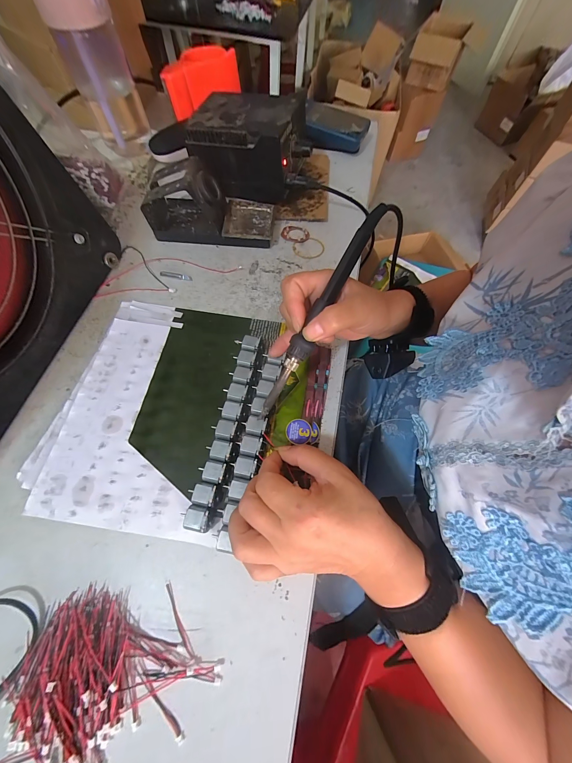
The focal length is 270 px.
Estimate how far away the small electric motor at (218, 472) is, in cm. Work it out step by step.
Edges: (202, 469), (229, 475)
Physical span ~ 2.5 cm
Span in pixels = sqrt((229 - 202)**2 + (475 - 469)**2) = 28 px
Distance = focal length * physical span / span in pixels = 270 * 2.5 / 28 = 24.1 cm
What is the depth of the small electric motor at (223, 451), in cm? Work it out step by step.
Edges: (209, 454), (235, 454)
Physical span ~ 2.5 cm
Span in pixels = 235 - 209 = 26 px
Distance = focal length * physical span / span in pixels = 270 * 2.5 / 26 = 26.0 cm
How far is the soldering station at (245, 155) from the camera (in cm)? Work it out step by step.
Edges: (184, 138), (303, 138)
Physical span ~ 17.3 cm
Span in pixels = 303 - 184 = 119 px
Distance = focal length * physical span / span in pixels = 270 * 17.3 / 119 = 39.3 cm
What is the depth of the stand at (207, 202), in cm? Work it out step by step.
Edges: (142, 204), (273, 214)
Physical span ~ 17.6 cm
Span in pixels = sqrt((273 - 142)**2 + (214 - 204)**2) = 131 px
Distance = focal length * physical span / span in pixels = 270 * 17.6 / 131 = 36.3 cm
